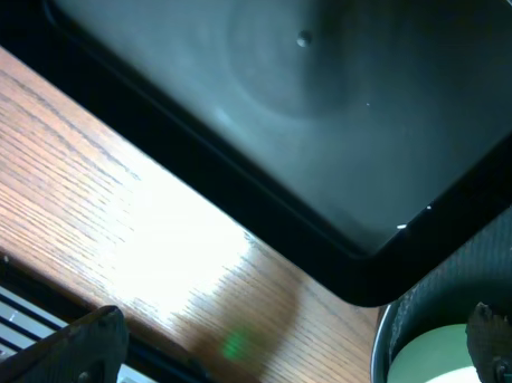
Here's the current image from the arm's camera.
Input: How much do the fingers need to go left or right to get in line with the shallow black tray at (368, 274)?
A) 47 mm left
B) 47 mm right
Output: B
Input: How far should I advance the hand so its fingertips are level with the shallow black tray at (368, 274)?
A) 122 mm
B) 69 mm
C) 217 mm
D) 39 mm
Output: A
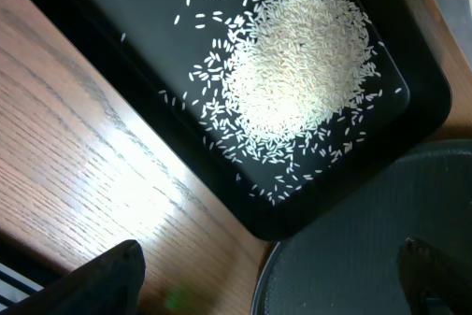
Input: How much do the fingers need to go left or right to get in line with the black tray at (100, 7)?
A) 122 mm left
B) 122 mm right
Output: A
Input: How far should I advance the hand so its fingertips are level with the black tray at (100, 7)?
A) 331 mm
B) 1360 mm
C) 671 mm
D) 163 mm
Output: D
